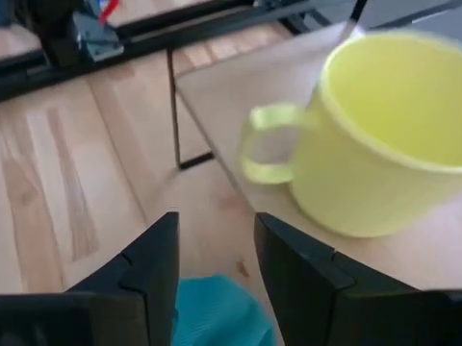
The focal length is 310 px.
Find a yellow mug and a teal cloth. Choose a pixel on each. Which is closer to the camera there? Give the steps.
Yellow mug: pixel (400, 120), depth ≈ 18.2 cm
Teal cloth: pixel (220, 317), depth ≈ 26.2 cm
Depths: 18.2 < 26.2
Closer to the camera: yellow mug
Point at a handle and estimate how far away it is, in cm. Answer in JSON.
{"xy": [276, 115], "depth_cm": 16.0}
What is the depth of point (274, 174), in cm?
20.9
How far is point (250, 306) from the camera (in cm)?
28.5
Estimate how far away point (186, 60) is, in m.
0.511
